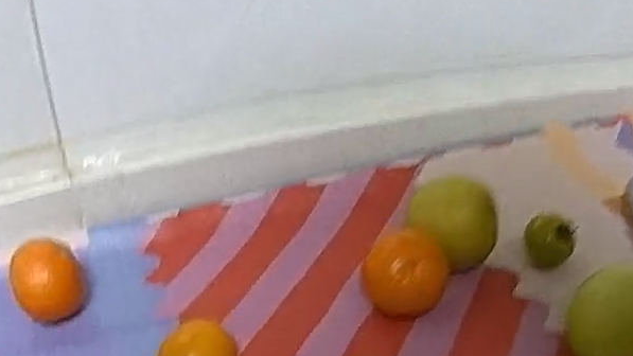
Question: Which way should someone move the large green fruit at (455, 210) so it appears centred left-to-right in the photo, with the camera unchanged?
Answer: Left.

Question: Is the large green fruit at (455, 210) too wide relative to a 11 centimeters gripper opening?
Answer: No.

